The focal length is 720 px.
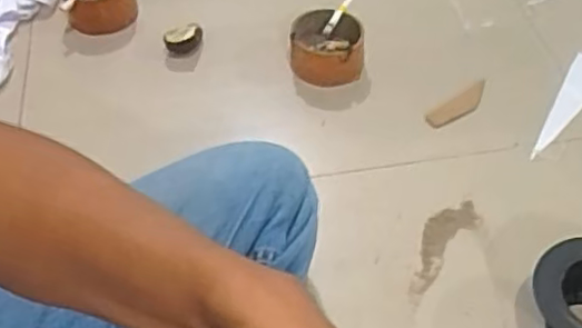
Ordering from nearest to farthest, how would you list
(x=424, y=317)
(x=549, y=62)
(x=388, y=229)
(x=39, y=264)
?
(x=39, y=264) < (x=424, y=317) < (x=388, y=229) < (x=549, y=62)

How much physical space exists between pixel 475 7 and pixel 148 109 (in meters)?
0.412

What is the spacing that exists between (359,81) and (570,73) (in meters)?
0.242

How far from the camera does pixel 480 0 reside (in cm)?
88.0

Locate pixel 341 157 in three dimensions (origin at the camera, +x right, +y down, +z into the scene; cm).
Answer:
(5.1, -0.7, 72.5)

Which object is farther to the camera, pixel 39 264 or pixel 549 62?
pixel 549 62

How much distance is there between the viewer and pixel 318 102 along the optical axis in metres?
0.783

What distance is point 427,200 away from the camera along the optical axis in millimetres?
685

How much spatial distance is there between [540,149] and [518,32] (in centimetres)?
19.7

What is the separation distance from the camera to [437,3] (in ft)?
2.837

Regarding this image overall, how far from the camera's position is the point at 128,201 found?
0.325 meters

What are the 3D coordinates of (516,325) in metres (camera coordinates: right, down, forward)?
(0.189, 0.135, 0.593)

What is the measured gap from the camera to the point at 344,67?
0.790 m

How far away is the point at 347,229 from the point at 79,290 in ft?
1.215

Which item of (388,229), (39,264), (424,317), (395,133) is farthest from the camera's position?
(395,133)

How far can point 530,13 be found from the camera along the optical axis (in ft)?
2.902

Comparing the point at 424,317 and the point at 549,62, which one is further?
the point at 549,62

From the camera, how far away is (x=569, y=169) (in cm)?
71.2

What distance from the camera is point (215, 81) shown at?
2.704ft

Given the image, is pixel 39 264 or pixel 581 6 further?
pixel 581 6

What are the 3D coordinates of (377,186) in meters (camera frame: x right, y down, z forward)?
(0.085, 0.022, 0.699)

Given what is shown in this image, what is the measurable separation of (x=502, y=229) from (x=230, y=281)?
17.16 inches

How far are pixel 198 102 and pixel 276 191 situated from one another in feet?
0.986
